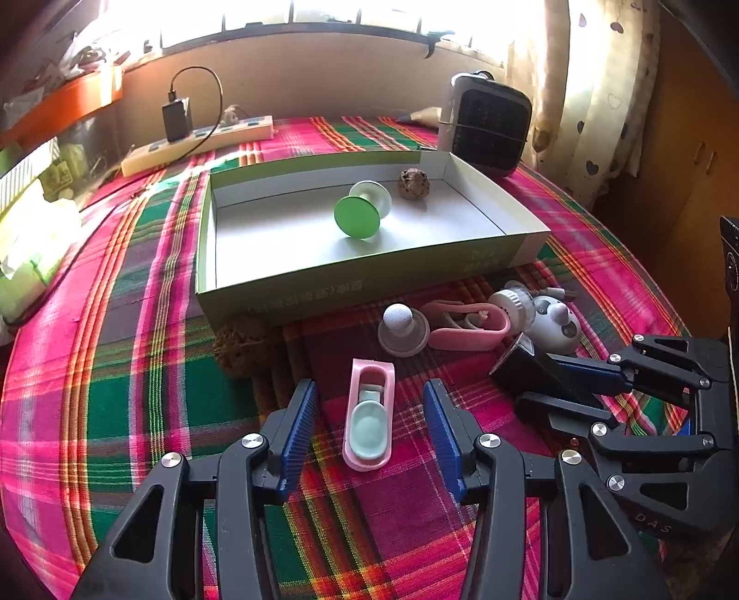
farther one between the green-and-white spool near (363, 210) and the plaid tabletop near (139, 369) ... the green-and-white spool
the surface at (277, 125) distance from viewpoint ... 40 cm
3D distance between the pink case near (368, 418) and the plaid tabletop near (139, 369) ... 13 cm
